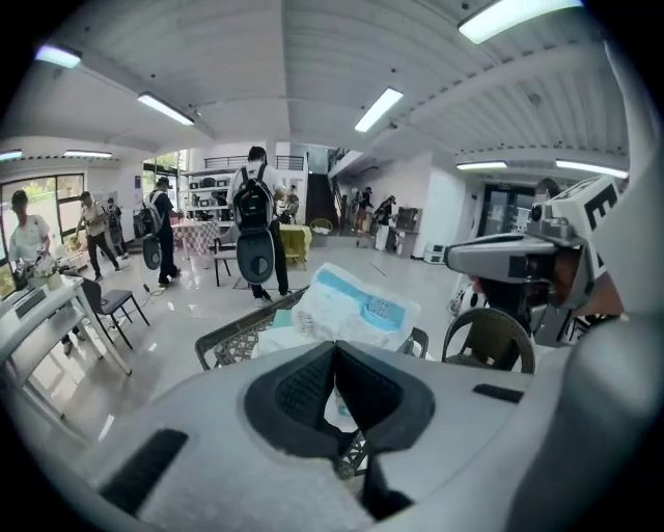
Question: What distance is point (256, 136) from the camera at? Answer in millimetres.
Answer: 2852 millimetres.

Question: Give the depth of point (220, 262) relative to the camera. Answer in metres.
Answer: 2.628 metres.

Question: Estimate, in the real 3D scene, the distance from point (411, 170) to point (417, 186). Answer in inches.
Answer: 22.0 inches.

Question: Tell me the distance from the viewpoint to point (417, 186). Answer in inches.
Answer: 143.3 inches.

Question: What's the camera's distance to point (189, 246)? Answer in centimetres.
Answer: 212.3 centimetres.

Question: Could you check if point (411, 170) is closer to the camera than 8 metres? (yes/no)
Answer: Yes.

